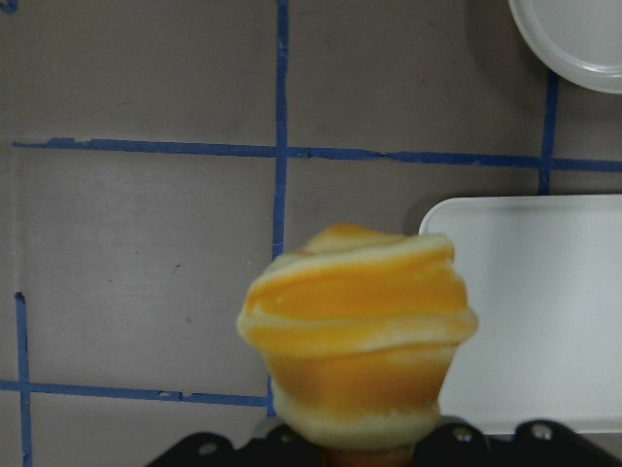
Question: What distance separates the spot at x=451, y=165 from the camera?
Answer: The camera is 40.6 centimetres from the spot at x=451, y=165.

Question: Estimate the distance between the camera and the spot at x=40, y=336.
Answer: The spot at x=40, y=336 sits about 43.6 centimetres away.

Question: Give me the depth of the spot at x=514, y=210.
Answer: About 40.7 centimetres.

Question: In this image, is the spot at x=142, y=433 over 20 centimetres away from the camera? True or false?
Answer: true

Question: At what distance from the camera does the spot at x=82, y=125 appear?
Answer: The camera is 40.9 centimetres from the spot at x=82, y=125.

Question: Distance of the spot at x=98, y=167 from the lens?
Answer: It's roughly 41.4 centimetres from the lens.

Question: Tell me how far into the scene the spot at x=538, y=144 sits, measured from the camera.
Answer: Approximately 40.2 centimetres.

